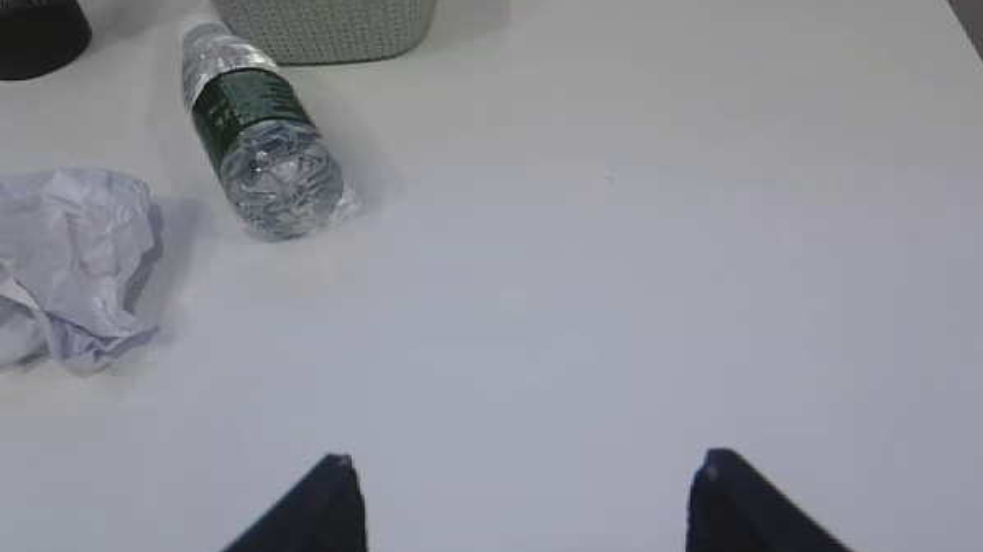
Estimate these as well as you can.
The way the paper seen at (74, 225) must go, vertically in the frame, to land at the green label is up.
The paper seen at (74, 225) is placed, relative to the bottle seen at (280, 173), to the left in this shot.
camera-frame move from the green label seen at (242, 97) to the bottle seen at (280, 173): 2.5 centimetres to the right, 4.3 centimetres down and 1.8 centimetres back
